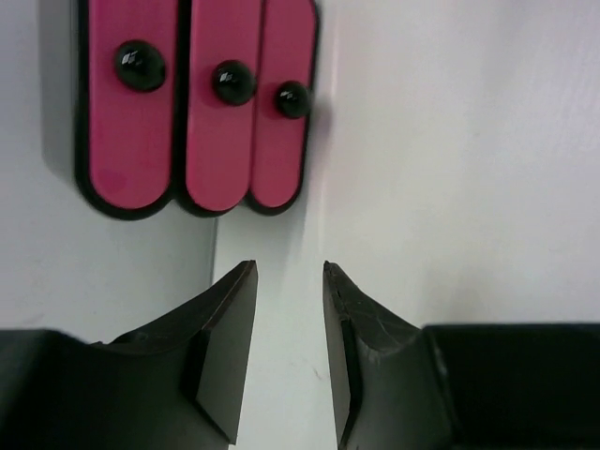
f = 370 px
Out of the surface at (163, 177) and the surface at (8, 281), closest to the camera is the surface at (163, 177).
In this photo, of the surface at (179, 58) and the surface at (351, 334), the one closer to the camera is the surface at (351, 334).
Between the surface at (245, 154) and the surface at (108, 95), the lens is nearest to the surface at (108, 95).
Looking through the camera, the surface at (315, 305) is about 33.9cm away.
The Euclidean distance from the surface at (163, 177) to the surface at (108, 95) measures 6.1cm.
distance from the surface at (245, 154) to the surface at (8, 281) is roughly 32.1cm
